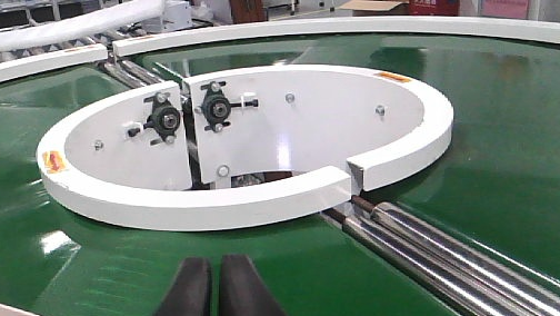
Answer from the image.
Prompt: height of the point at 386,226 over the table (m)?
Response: It's 0.000 meters up.

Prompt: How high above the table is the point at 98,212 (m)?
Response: It's 0.019 meters up.

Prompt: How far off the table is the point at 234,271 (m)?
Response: Its height is 0.260 meters.

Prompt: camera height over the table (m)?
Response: It's 0.325 meters up.

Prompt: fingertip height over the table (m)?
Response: The drop is 0.251 meters.

